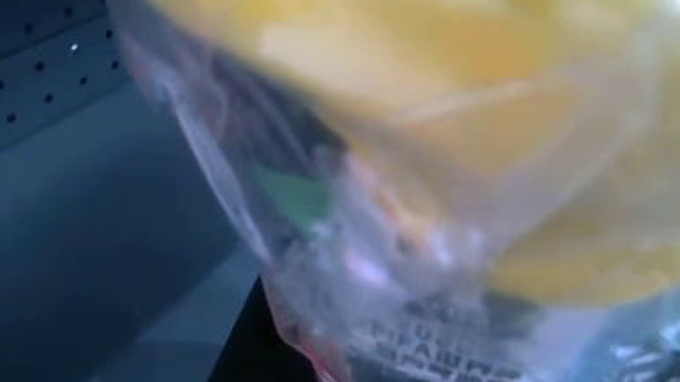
distance from camera to the spot at pixel (53, 87)	14 inches
the spot at pixel (133, 131) camera depth	15 inches
the spot at pixel (189, 243) distance from lens	13 inches
measured distance the spot at pixel (150, 215) to the spot at pixel (80, 97)	4 inches
the spot at pixel (80, 97) range from camera	15 inches
distance the spot at pixel (133, 131) to the spot at pixel (53, 87)	2 inches
depth of the spot at pixel (150, 215)	13 inches
the spot at pixel (189, 243) distance from the spot at pixel (36, 333)	3 inches
